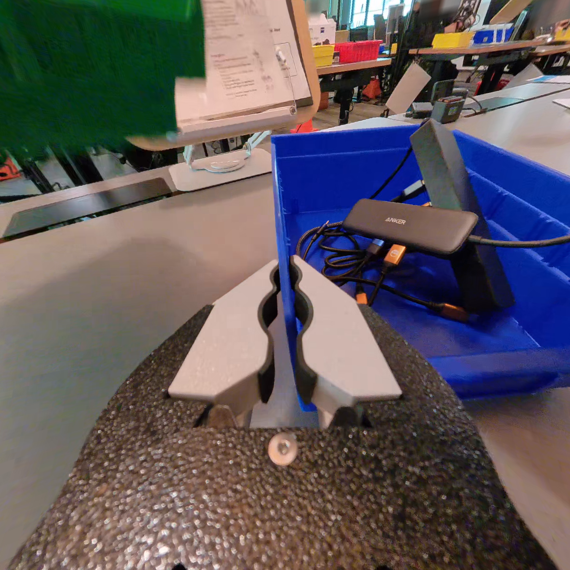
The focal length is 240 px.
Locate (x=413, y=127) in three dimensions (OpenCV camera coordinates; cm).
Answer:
(15.5, -18.9, 28.8)

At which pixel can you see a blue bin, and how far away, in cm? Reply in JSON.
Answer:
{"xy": [339, 172], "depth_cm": 31.5}

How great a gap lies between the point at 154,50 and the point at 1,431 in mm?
259

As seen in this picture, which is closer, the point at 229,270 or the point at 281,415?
the point at 281,415

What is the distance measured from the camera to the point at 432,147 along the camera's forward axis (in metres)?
0.20

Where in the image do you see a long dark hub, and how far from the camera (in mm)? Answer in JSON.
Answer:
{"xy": [447, 191], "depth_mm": 196}

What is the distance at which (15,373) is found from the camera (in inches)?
7.97

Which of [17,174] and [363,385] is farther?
[17,174]

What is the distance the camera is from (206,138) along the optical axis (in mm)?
370

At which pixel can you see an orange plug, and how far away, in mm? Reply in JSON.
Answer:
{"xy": [395, 254], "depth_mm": 194}

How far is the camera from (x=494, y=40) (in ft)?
8.10

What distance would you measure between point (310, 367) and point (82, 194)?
59.8cm

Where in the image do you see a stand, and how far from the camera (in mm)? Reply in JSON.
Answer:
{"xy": [307, 65], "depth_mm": 410}

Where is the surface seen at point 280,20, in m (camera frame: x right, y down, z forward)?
(-0.006, -0.418, 0.379)

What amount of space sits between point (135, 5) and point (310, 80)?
438 mm

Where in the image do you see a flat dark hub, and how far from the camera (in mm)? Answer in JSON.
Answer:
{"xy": [410, 226], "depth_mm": 189}

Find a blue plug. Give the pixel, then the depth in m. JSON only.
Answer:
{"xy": [377, 246], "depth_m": 0.216}

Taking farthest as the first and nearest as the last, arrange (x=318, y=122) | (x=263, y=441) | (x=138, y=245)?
(x=318, y=122)
(x=138, y=245)
(x=263, y=441)

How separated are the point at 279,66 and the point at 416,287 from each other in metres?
0.41

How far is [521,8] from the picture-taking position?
226.2 cm

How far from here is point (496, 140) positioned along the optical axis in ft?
1.83

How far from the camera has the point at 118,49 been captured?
0.274ft

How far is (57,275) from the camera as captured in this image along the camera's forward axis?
0.955ft
